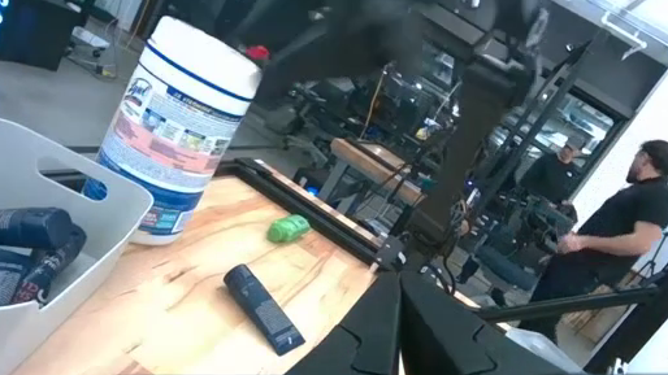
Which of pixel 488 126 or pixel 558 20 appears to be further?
pixel 558 20

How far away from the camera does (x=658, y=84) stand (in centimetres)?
356.3

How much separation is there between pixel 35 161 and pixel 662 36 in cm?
451.0

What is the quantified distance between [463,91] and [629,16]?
405.5cm

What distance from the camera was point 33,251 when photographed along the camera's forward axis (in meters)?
0.300

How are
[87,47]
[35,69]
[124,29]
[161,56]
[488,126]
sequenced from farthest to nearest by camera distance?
[124,29], [87,47], [35,69], [488,126], [161,56]

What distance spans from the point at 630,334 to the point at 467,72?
48.8cm

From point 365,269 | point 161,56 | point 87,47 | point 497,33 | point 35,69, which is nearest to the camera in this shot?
point 161,56

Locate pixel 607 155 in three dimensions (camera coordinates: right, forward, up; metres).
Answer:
(2.507, 3.686, 0.301)

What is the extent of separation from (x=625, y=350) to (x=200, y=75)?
724 millimetres

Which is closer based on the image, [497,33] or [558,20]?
[497,33]

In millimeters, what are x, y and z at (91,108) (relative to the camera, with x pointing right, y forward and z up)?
(-1882, 3431, 614)

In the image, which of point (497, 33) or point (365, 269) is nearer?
point (497, 33)

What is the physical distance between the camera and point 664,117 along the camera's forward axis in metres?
3.536

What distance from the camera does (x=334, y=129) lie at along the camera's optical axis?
158.47 inches

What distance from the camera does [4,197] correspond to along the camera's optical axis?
0.360 meters

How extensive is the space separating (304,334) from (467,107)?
0.359 m

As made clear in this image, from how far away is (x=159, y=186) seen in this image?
411 millimetres

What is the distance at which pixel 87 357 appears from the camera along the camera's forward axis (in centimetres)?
29.5

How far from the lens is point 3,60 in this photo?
3386 mm

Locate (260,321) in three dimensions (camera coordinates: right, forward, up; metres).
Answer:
(-0.072, 0.417, -0.133)

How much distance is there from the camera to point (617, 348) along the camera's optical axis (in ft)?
2.064

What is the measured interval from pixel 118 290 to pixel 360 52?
286 millimetres
